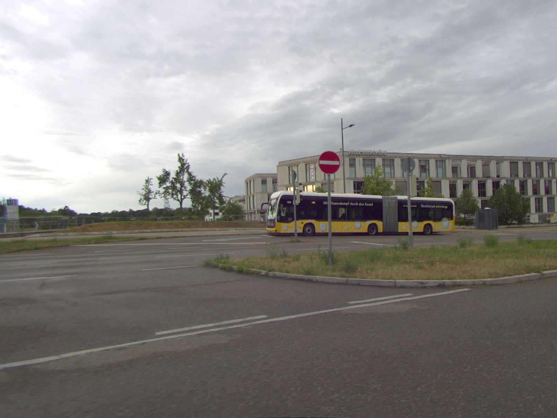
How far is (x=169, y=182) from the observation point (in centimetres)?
3471

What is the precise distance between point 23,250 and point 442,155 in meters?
69.0

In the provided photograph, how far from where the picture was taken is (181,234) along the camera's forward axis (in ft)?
81.1

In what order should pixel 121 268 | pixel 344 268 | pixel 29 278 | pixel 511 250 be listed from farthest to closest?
pixel 511 250
pixel 121 268
pixel 29 278
pixel 344 268

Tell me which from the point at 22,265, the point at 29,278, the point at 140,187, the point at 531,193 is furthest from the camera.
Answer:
the point at 531,193

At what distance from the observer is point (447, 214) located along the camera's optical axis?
31336 mm

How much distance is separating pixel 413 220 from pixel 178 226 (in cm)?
2141

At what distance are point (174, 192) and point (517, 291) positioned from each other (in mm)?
32891

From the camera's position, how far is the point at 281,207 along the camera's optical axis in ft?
83.9

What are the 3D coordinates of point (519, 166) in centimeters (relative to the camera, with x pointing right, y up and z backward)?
(5498, 927, -7456)

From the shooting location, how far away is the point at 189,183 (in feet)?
122

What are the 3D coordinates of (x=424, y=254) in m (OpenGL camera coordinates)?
(4.60, -1.36, -10.46)

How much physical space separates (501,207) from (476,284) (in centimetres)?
5672

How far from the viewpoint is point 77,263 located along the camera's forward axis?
10954mm

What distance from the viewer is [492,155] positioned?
71.9 meters

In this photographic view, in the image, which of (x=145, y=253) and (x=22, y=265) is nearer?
(x=22, y=265)

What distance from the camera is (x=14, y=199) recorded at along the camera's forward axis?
40615mm

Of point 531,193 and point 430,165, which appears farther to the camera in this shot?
point 531,193

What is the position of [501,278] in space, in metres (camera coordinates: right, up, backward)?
(4.99, -1.48, -7.31)

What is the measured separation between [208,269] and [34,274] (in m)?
4.19

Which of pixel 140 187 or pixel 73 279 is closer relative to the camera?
pixel 73 279

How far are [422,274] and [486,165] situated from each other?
8312 centimetres

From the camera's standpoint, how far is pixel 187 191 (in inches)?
1447
